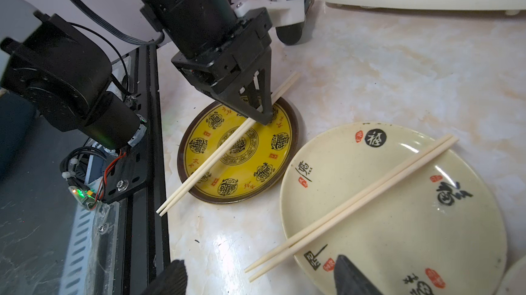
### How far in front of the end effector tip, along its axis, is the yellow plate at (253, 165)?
about 140 mm

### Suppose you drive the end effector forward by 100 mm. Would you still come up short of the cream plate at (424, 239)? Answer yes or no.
no

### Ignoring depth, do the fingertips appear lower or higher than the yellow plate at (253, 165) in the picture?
lower

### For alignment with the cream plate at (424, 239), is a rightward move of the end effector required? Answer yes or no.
yes

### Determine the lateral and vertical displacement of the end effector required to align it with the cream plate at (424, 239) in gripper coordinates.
right 124 mm, down 35 mm

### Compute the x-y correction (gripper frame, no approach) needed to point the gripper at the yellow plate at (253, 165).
left 9 mm, down 26 mm

